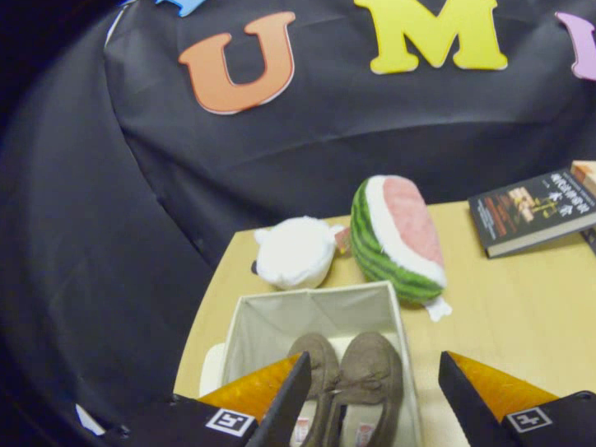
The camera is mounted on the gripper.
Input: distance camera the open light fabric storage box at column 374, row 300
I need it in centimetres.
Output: Looks like 28.3 cm.
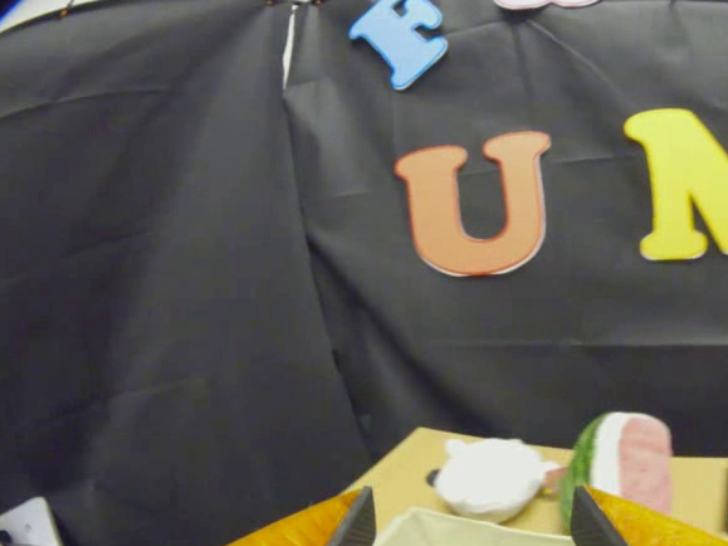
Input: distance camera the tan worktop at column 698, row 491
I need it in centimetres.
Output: Looks like 35.1 cm.
